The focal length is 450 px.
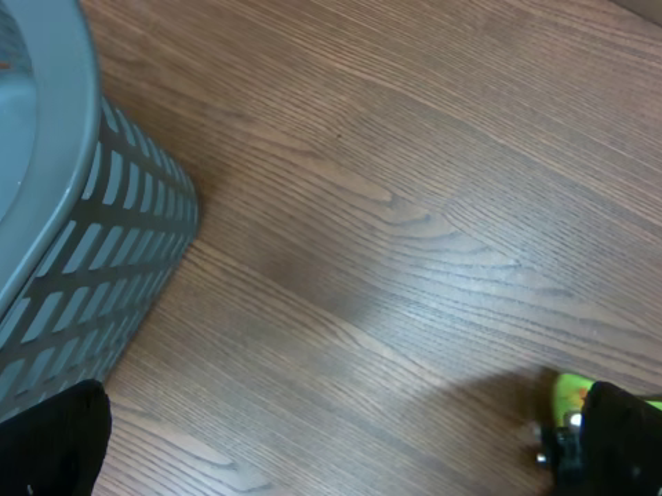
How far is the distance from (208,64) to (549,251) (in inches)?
14.13

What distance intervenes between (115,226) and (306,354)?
0.763ft

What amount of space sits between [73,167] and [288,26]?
324 millimetres

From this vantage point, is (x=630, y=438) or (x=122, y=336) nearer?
(x=630, y=438)

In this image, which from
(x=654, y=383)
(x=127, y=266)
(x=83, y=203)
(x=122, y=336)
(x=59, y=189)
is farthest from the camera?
(x=654, y=383)

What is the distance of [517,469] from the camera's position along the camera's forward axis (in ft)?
1.30

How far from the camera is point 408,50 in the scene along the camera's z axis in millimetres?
413

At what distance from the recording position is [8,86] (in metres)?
0.40

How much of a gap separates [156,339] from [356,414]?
0.643 ft

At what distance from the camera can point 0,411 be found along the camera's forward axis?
0.21 metres

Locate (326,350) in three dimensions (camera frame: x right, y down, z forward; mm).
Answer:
(-4, 94, 408)

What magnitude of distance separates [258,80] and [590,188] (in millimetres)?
321

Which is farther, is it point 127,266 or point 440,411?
point 440,411

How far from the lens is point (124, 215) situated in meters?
0.22

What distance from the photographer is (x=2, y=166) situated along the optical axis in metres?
0.40

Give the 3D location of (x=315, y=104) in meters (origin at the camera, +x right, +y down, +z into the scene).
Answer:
(-0.015, -0.133, 0.415)

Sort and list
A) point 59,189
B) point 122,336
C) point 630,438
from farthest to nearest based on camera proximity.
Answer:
point 122,336 > point 59,189 > point 630,438

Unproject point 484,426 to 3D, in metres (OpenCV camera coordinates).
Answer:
(0.139, 0.161, 0.400)

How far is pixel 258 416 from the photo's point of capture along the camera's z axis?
1.343 feet

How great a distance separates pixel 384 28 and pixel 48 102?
33.6 cm

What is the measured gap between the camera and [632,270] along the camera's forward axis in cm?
39.8

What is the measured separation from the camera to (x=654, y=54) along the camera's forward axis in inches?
15.84

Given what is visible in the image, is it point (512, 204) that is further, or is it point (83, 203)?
point (512, 204)
